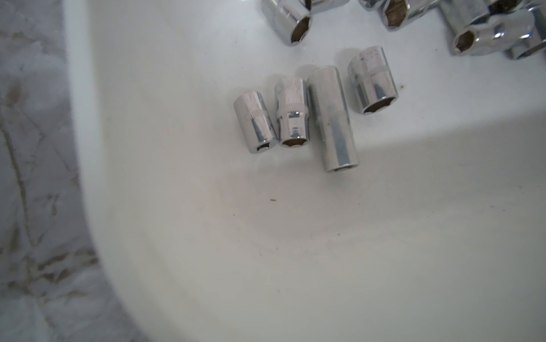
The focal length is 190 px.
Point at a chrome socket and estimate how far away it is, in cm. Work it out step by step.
Position in the image: (327, 99)
Edges: (320, 67), (342, 170)
Apparent size = √((342 - 320)² + (170 - 67)²) = 105 px
Real size ≈ 5.0 cm
Distance = focal length · real size / apparent size = 190 · 5.0 / 105 = 9.0 cm
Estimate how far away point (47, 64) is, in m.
0.113
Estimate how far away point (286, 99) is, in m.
0.094
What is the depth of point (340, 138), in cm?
9.1
